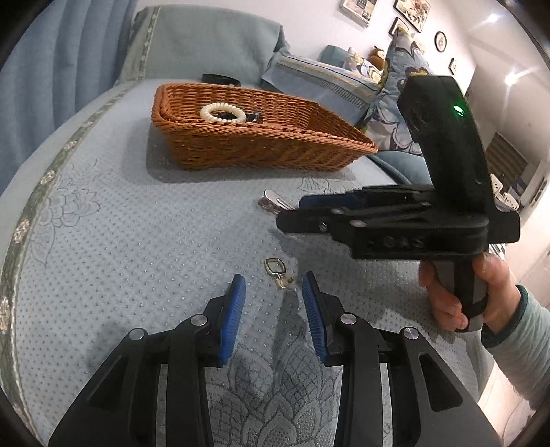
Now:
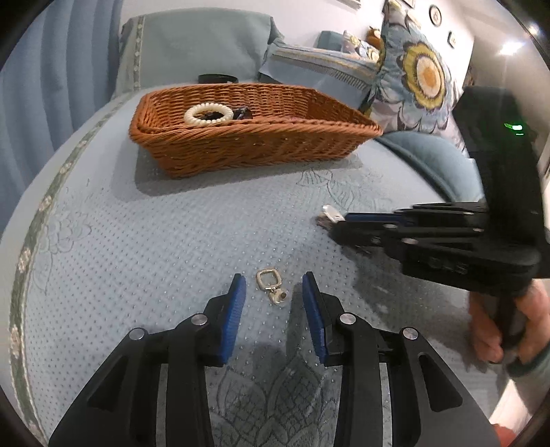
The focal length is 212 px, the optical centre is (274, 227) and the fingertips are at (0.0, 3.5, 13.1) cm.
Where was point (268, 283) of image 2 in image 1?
[274, 270]
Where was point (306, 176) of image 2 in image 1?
[306, 183]
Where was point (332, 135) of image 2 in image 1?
[333, 148]
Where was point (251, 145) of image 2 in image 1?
[262, 148]
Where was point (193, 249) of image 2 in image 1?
[205, 235]
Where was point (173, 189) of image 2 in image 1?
[184, 179]
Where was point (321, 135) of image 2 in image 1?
[324, 146]
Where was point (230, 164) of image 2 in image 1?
[239, 163]
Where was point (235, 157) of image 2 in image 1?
[245, 157]
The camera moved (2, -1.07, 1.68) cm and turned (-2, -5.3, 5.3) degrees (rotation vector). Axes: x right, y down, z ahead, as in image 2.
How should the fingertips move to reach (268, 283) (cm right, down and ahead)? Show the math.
In image 1: (274, 270)
Lens distortion: small
Corrected for the turn = (274, 270) rotated by (2, 5.3, -5.3) degrees = (297, 261)
Shift in x = 297 - 268 = 29 px
Pixels from centre = 297 - 274 = 23 px
Depth = (focal length * move right - pixels from centre * move ahead) / shift = (212 * 2 - 23 * 1.68) / 29 = (424 - 38.64) / 29 = 385.36 / 29 = 13.3 cm
Right of the camera = (x - centre x) * depth / focal length = (268 - 274) * 13.3 / 212 = -0.4 cm
Down from the camera = (y - centre y) * depth / focal length = (283 - 227) * 13.3 / 212 = 3.5 cm
Offset = (right, down, depth) - fingertips = (-0.4, 3.5, 13.3) - (0.0, 3.5, 13.1) = (-0.4, 0.0, 0.2) cm
Would closing now pinch that exact spot? yes
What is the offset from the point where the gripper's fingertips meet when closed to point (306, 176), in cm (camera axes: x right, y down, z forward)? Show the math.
In image 1: (306, 183)
Lens distortion: small
Corrected for the turn = (306, 183) rotated by (2, 5.3, -5.3) degrees = (322, 171)
Shift in x = 322 - 306 = 16 px
Pixels from centre = 322 - 274 = 48 px
Depth = (focal length * move right - pixels from centre * move ahead) / shift = (212 * 2 - 48 * 1.68) / 16 = (424 - 80.64) / 16 = 343.36 / 16 = 21.5 cm
Right of the camera = (x - centre x) * depth / focal length = (306 - 274) * 21.5 / 212 = 3.2 cm
Down from the camera = (y - centre y) * depth / focal length = (176 - 227) * 21.5 / 212 = -5.2 cm
Offset = (right, down, depth) - fingertips = (3.2, -5.2, 21.5) - (0.0, 3.5, 13.1) = (3.2, -8.7, 8.4) cm
Would closing now pinch that exact spot? no
